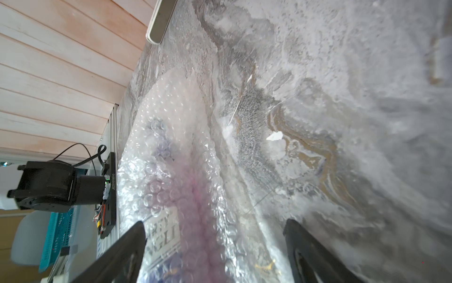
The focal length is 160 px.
**Question:** Looking at the image, is the bubble wrap sheet seen at (170, 182) situated on the gripper's left or right?
**Answer:** left

**Question:** find the forward offset of the bubble wrap sheet seen at (170, 182) from the fingertips along the gripper's pointing direction
I need it in mm.
**Answer:** 54

